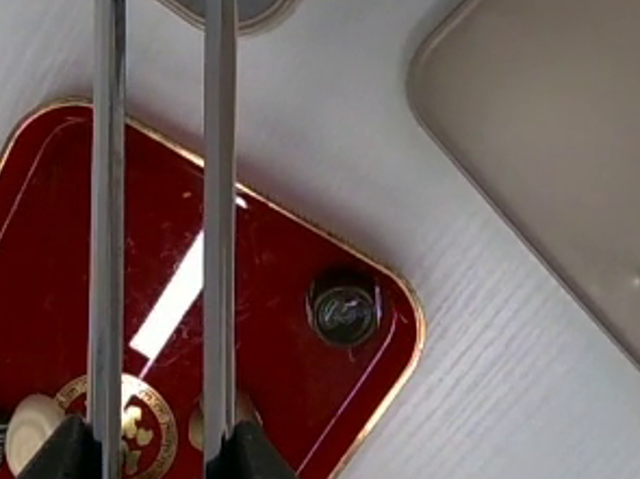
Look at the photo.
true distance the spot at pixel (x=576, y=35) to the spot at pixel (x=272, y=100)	10.3 cm
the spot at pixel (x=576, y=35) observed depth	30.8 cm
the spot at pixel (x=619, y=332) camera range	33.0 cm
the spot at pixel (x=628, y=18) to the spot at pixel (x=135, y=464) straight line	24.2 cm
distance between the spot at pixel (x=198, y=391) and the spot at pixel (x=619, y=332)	15.8 cm
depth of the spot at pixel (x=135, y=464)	33.9 cm
